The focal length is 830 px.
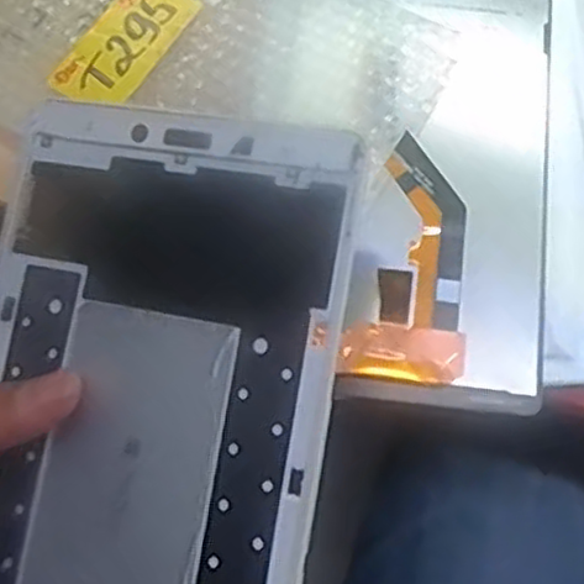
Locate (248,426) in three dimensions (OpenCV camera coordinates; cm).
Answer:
(-1.2, 3.9, 26.0)

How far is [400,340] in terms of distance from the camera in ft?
1.072

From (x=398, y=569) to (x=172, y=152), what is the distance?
287 mm

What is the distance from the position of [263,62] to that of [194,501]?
189 millimetres

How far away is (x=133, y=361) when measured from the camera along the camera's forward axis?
272 mm

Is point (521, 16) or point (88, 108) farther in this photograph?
point (521, 16)

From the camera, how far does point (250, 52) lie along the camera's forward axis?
0.361 m

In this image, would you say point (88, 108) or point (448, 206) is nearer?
point (88, 108)

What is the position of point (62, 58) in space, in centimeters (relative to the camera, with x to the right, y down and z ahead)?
(-10.6, -10.9, 38.1)

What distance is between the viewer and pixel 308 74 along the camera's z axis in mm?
350

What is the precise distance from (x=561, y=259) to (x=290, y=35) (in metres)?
0.153

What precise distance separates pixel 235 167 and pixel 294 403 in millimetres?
75

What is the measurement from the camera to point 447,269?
1.081ft

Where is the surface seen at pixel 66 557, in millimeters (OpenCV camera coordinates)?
(-68, 79, 278)

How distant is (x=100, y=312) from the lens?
275 millimetres

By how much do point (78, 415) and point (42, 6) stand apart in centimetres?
21.1

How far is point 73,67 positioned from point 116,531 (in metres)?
0.208

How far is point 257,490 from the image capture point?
25.6 centimetres

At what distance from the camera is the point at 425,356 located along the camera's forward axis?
1.066 ft

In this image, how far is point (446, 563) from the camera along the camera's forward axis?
443mm
